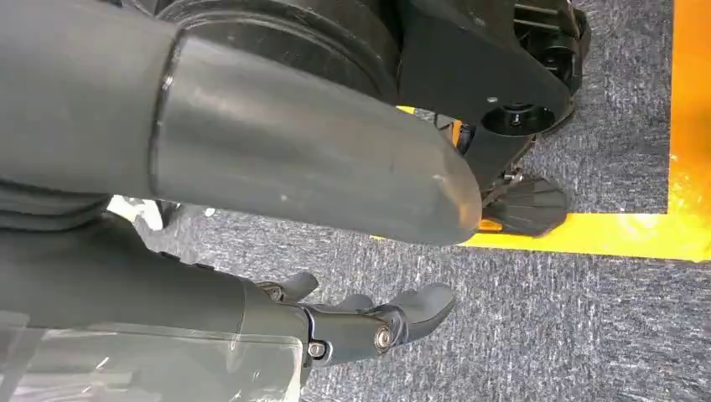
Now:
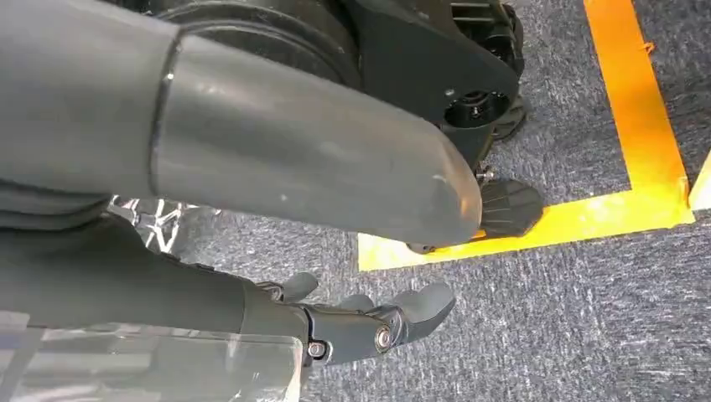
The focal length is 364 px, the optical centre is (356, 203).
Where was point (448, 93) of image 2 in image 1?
[490, 100]
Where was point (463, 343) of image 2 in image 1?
[455, 328]
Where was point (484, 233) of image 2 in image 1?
[500, 227]
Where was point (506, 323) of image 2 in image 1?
[501, 318]
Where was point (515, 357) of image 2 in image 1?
[502, 351]
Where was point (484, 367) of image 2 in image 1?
[470, 354]
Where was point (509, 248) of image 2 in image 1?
[522, 247]
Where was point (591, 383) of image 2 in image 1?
[571, 392]
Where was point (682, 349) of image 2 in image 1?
[671, 382]
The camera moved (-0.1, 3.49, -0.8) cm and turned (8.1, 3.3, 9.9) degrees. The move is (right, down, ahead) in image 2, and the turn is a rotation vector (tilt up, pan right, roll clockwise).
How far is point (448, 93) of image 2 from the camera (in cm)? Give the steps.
In image 1: (490, 100)
Lens distortion: small
Corrected for the turn = (490, 100) rotated by (-8.1, -3.3, -9.9) degrees = (449, 136)
Disparity in y = 136 − 93 = 43 px
Pixels from centre = 136 − 203 = -67 px
Depth = (focal length × move down − pixels from centre × move ahead) ÷ disparity = (364 × 3.49 − (-67) × (-0.8)) ÷ 43 = (1270.36 − 53.6) ÷ 43 = 1216.76 ÷ 43 = 28.3 cm
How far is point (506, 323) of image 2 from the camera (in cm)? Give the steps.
In image 1: (501, 318)
Lens distortion: small
Corrected for the turn = (501, 318) rotated by (-8.1, -3.3, -9.9) degrees = (506, 348)
Disparity in y = 348 − 323 = 25 px
Pixels from centre = 348 − 203 = 145 px
Depth = (focal length × move down − pixels from centre × move ahead) ÷ disparity = (364 × 3.49 − 145 × (-0.8)) ÷ 25 = (1270.36 − (-116)) ÷ 25 = 1386.36 ÷ 25 = 55.5 cm
